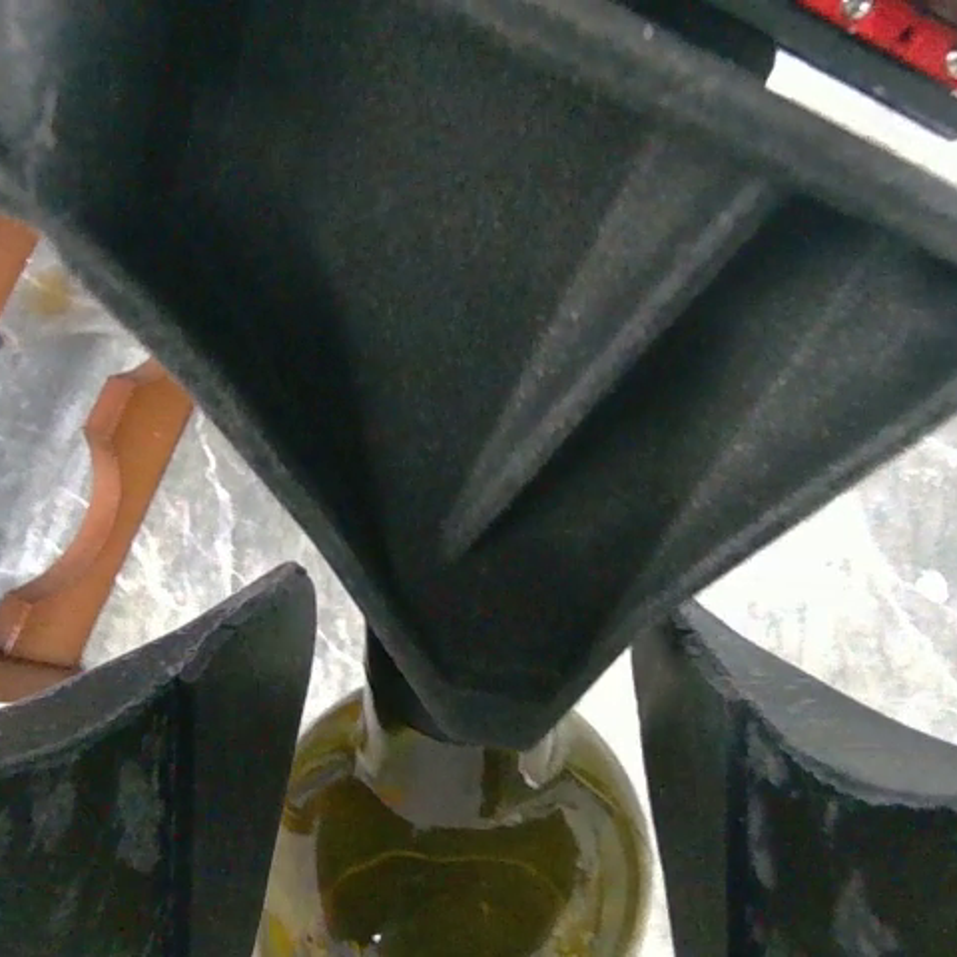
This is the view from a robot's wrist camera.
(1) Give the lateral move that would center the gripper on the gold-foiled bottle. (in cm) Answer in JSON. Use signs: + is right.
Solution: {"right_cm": -0.1}
